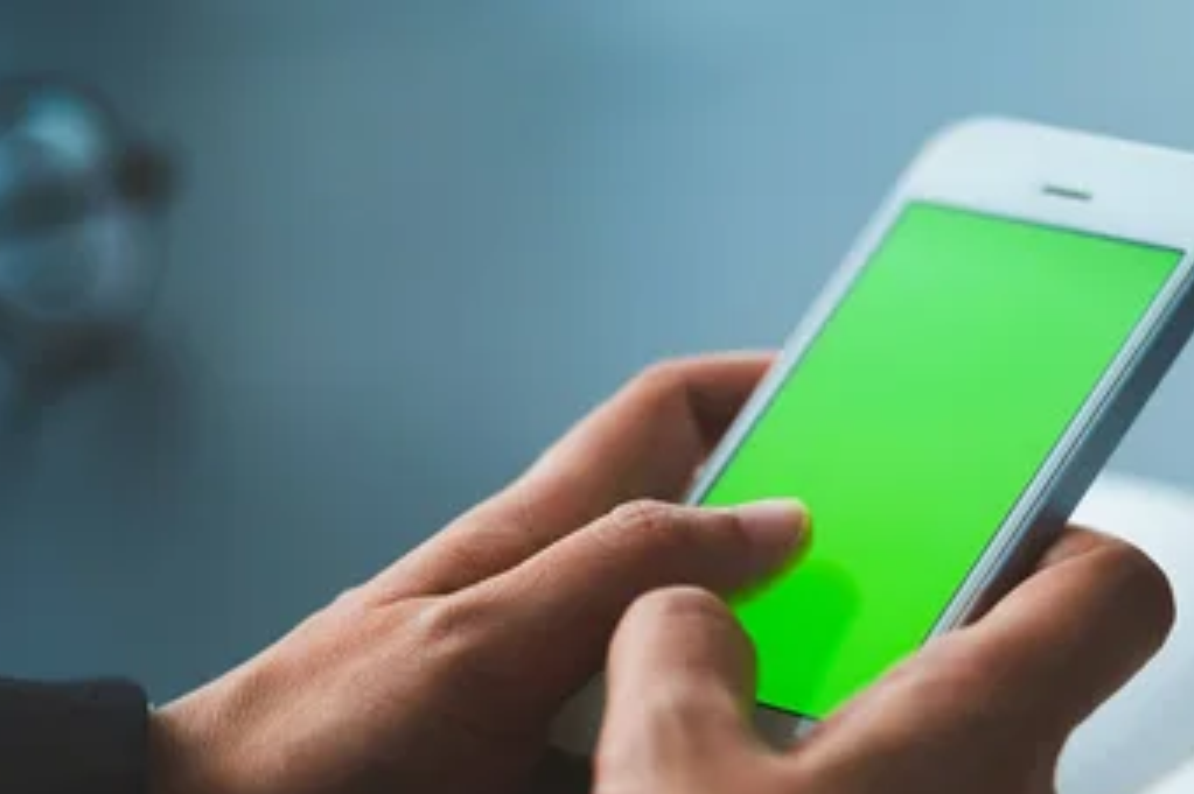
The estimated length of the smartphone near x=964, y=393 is 11.3 centimetres.
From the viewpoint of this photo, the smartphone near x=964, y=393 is 52.6 centimetres away.
